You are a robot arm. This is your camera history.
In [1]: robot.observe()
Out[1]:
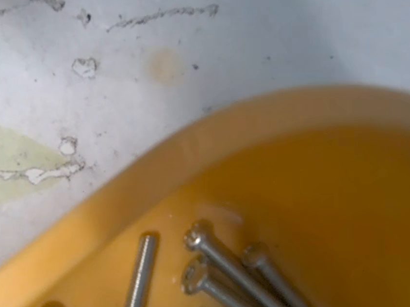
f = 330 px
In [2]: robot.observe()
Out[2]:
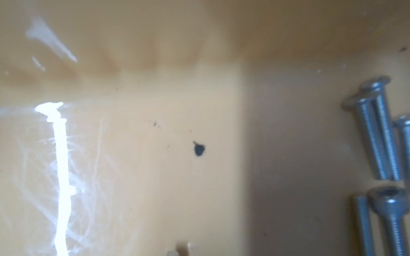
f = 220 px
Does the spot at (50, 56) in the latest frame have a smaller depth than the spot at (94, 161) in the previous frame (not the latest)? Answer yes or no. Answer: Yes.
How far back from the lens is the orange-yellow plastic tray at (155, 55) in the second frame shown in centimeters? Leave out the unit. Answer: 9.0
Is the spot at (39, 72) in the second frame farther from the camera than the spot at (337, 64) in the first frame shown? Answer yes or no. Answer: No.
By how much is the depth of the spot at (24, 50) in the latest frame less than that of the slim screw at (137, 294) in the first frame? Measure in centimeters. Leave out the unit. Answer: 2.1
